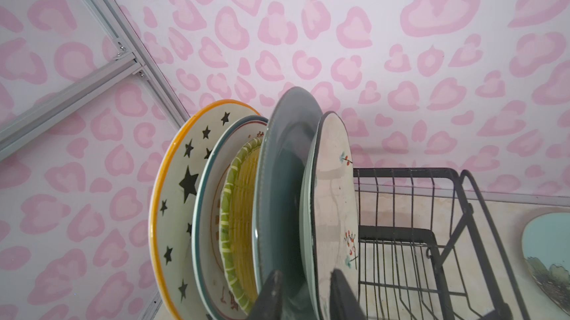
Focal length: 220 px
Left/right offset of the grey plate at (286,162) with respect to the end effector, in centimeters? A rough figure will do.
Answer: left: 1 cm
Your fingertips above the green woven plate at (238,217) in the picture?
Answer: no
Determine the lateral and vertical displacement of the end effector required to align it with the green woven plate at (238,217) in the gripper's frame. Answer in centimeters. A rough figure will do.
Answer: left: 5 cm; down: 4 cm
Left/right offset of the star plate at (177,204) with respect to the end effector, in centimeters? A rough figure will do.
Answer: left: 9 cm
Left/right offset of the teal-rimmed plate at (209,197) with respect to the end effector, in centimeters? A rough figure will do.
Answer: left: 7 cm
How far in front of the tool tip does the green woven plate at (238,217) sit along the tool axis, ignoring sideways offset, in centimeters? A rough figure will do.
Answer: about 8 cm
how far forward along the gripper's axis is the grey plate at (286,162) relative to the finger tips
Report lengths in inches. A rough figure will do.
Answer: about 3 in
